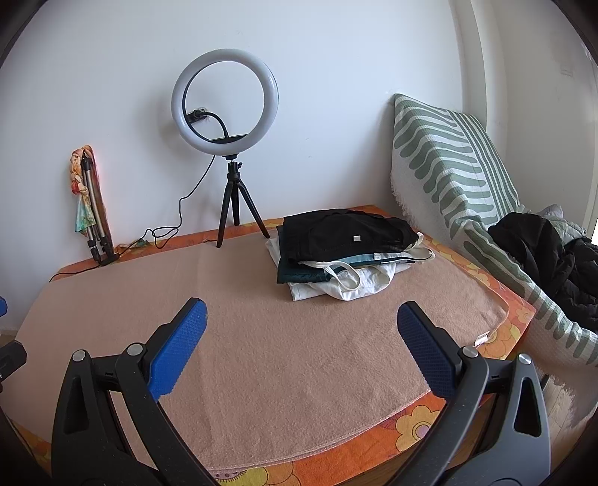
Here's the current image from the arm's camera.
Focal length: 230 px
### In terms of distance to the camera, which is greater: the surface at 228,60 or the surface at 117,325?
surface at 228,60

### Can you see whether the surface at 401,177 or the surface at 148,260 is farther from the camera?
surface at 401,177

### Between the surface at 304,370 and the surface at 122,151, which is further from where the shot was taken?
surface at 122,151

